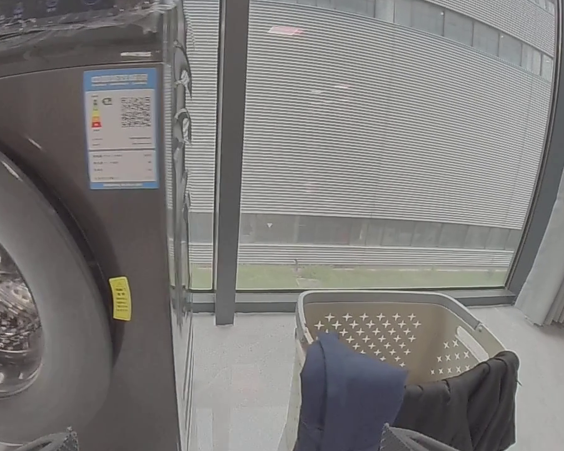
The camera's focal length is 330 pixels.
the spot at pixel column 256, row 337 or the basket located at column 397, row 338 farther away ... spot at pixel column 256, row 337
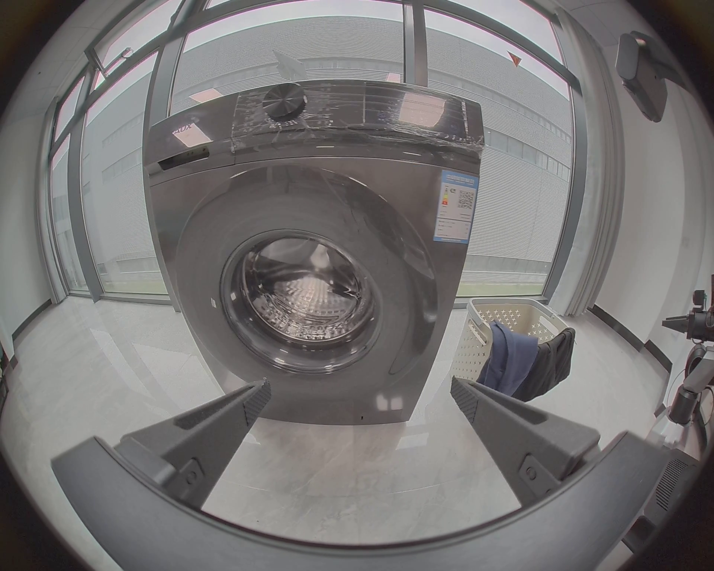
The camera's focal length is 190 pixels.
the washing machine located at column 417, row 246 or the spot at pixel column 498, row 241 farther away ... spot at pixel column 498, row 241
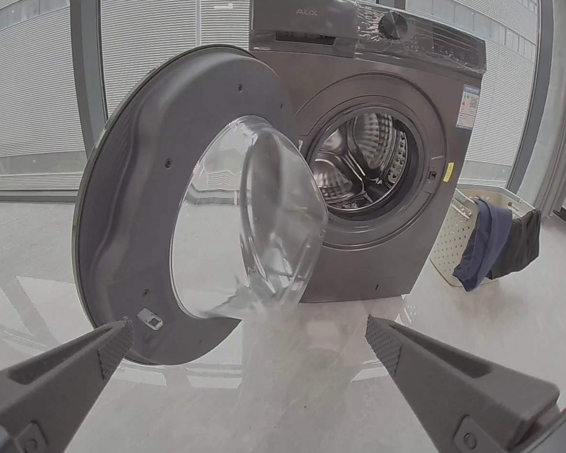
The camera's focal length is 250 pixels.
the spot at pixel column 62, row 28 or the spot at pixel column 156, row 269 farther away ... spot at pixel column 62, row 28
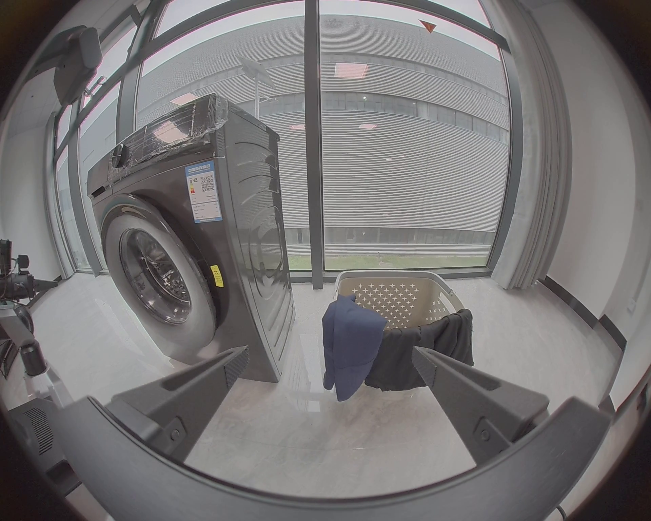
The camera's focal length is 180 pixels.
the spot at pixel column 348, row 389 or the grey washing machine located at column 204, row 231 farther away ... spot at pixel column 348, row 389
